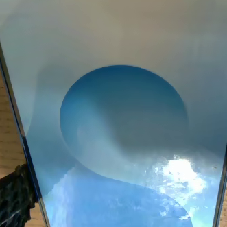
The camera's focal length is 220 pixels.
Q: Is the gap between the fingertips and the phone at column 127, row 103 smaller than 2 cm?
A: No
